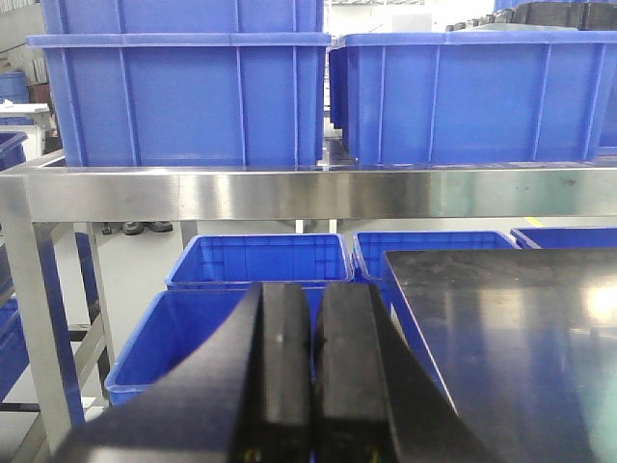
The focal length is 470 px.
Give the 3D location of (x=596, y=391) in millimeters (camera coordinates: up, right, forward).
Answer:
(-132, 219, 350)

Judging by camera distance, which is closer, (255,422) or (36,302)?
(255,422)

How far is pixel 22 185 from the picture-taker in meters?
0.551

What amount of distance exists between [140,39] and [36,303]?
1.140 ft

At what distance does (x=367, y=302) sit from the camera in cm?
10.6

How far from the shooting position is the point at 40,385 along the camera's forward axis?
642mm

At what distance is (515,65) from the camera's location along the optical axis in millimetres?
582

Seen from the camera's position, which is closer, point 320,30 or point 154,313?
point 320,30

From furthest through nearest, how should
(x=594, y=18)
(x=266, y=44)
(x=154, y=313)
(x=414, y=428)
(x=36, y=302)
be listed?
1. (x=154, y=313)
2. (x=594, y=18)
3. (x=36, y=302)
4. (x=266, y=44)
5. (x=414, y=428)

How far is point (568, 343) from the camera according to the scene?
40.9 cm

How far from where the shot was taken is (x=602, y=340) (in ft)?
1.349

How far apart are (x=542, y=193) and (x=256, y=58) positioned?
37.5cm

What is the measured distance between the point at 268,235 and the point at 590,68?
905mm

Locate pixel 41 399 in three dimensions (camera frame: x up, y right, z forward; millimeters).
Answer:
(-255, -345, 649)

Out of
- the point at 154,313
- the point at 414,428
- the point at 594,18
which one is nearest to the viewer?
the point at 414,428

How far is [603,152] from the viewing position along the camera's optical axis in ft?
2.170

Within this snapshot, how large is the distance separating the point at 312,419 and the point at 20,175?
568 mm

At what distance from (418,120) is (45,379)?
0.591 m

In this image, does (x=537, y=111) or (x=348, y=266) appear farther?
(x=348, y=266)

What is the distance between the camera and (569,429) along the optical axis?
1.033 feet

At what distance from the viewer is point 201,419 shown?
2.55 inches

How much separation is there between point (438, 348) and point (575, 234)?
1.108m

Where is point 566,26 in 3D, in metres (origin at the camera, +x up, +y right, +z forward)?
(0.275, 0.401, 0.715)
